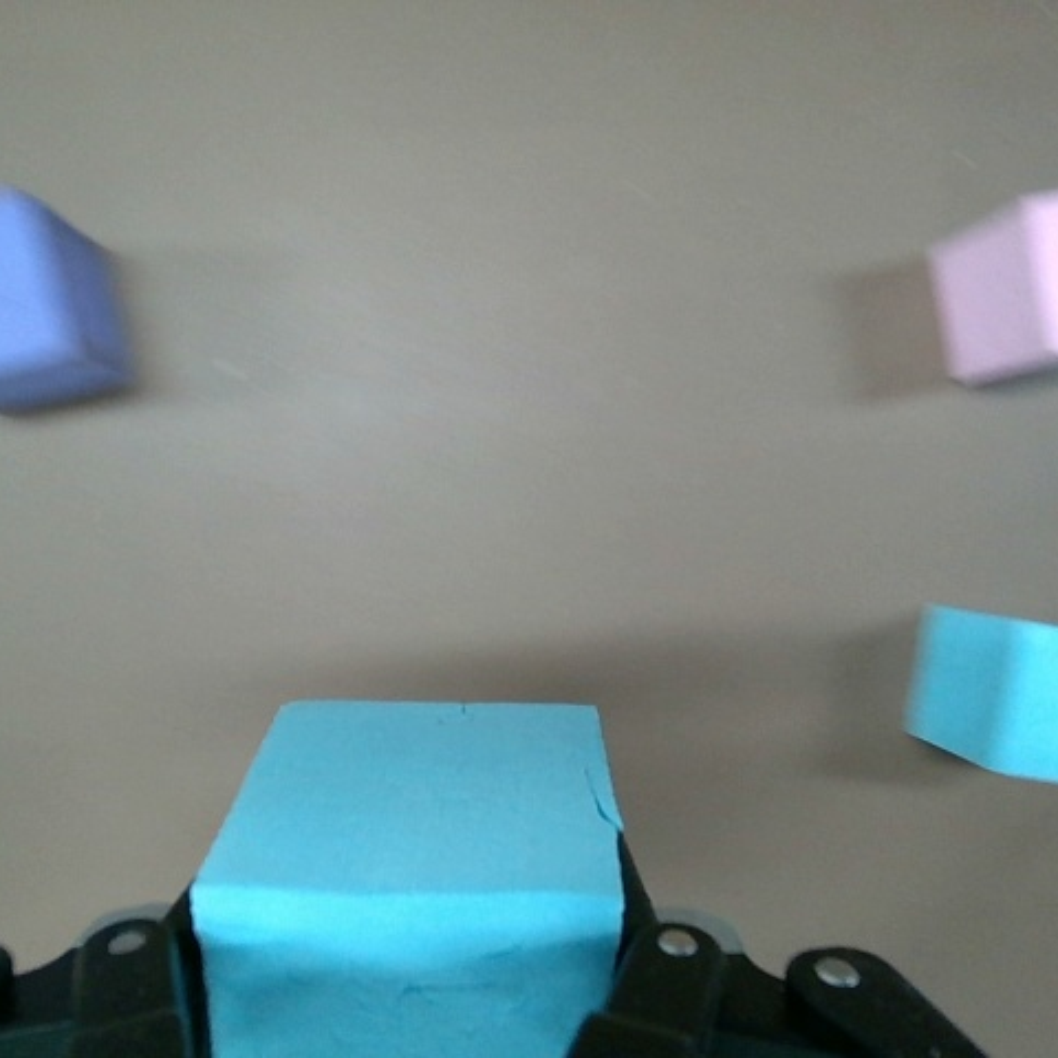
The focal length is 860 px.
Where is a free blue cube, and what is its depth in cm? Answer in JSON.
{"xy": [1037, 695], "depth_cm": 33.0}
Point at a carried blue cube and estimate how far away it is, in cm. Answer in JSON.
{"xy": [411, 880], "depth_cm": 11.9}
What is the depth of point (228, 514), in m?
0.367
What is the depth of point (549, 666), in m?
0.378
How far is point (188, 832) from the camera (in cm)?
37.1
